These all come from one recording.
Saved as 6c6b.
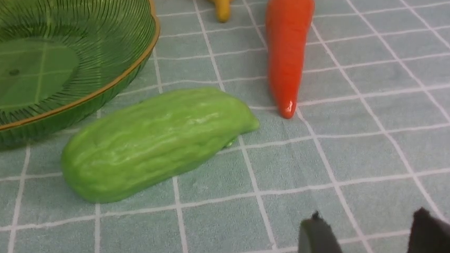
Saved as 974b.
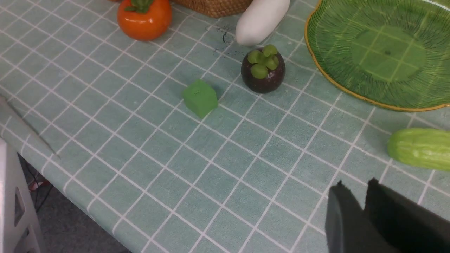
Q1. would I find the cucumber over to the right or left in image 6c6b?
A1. Left.

